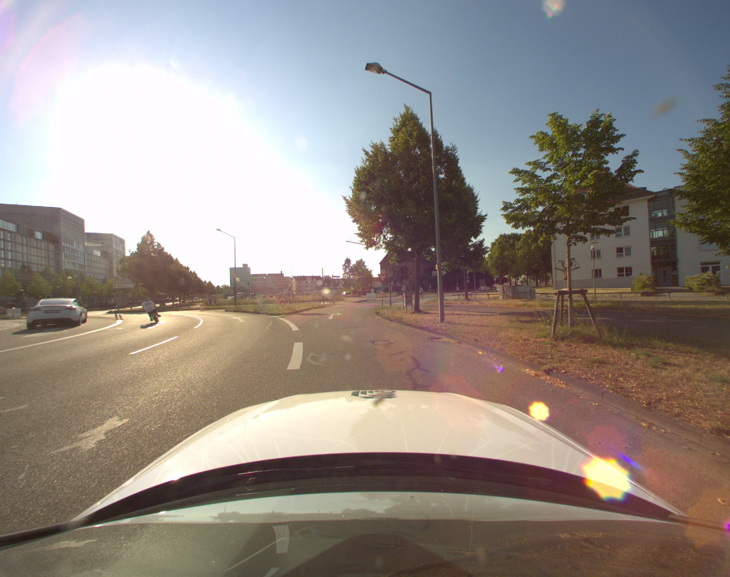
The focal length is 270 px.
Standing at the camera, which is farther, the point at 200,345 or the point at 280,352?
the point at 200,345

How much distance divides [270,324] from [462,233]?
10.4 meters

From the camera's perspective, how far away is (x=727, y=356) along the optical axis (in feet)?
15.9

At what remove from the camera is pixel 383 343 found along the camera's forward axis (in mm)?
7819

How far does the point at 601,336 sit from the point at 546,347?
1516mm

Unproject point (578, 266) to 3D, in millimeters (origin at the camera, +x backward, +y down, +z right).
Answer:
(-39519, -3225, 31366)

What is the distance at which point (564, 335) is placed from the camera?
661 cm

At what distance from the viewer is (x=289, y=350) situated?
729 centimetres

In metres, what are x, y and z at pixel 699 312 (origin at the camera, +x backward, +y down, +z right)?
(-9.20, 0.82, 11.52)

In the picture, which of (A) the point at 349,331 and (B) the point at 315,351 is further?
(A) the point at 349,331

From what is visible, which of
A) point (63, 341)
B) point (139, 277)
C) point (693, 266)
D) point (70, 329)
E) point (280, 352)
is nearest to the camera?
point (280, 352)

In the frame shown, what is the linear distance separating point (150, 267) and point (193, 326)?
47.7m

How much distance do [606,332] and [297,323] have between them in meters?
11.9

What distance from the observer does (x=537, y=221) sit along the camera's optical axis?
6894mm

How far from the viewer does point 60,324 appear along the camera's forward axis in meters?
14.8

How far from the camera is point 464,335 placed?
784cm

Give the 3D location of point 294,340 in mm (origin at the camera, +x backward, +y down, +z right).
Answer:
(-8738, 1637, -2235)

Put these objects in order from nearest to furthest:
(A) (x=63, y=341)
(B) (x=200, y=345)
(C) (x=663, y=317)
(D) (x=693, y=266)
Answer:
(B) (x=200, y=345) → (C) (x=663, y=317) → (A) (x=63, y=341) → (D) (x=693, y=266)

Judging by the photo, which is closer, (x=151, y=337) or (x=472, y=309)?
(x=151, y=337)

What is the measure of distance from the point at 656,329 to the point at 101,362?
1443cm

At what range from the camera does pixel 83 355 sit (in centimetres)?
765

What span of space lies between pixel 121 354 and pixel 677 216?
66.0 ft

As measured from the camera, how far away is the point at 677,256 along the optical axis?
1301 inches
